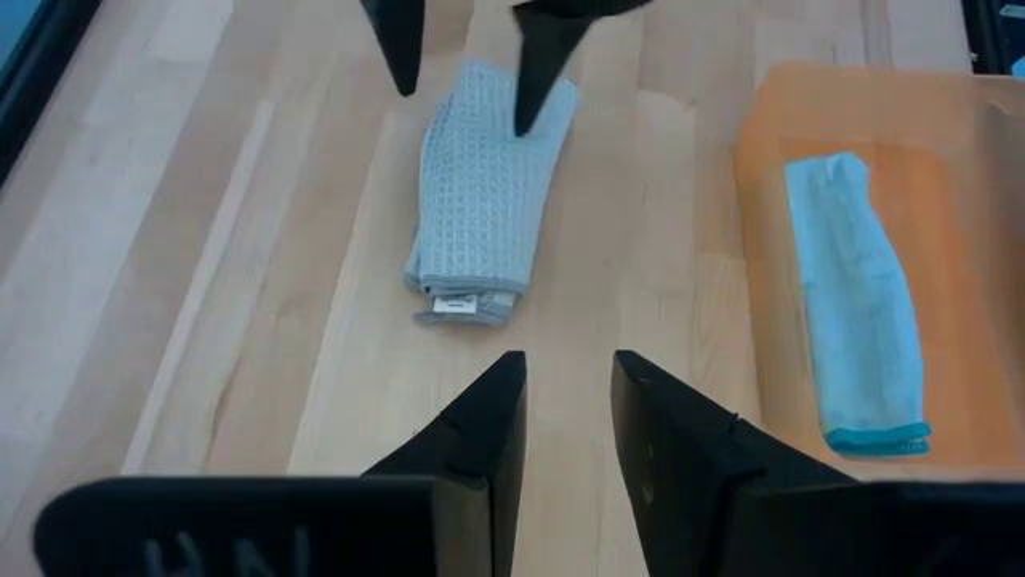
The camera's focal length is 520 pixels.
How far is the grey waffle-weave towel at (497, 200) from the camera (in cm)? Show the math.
True size: about 8.4 cm
Edges: (420, 180), (542, 213)
Size in pixels = sqrt((542 - 420)^2 + (213 - 180)^2) = 126 px
Depth = focal length * true size / size in pixels = 520 * 8.4 / 126 = 34.7 cm
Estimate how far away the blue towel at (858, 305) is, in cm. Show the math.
True size: about 20.0 cm
Edges: (837, 154), (880, 455)
Size in pixels = sqrt((880 - 837)^2 + (455 - 154)^2) = 304 px
Depth = focal length * true size / size in pixels = 520 * 20.0 / 304 = 34.2 cm
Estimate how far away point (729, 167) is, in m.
0.397
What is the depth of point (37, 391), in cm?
31.1
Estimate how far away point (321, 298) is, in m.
0.341
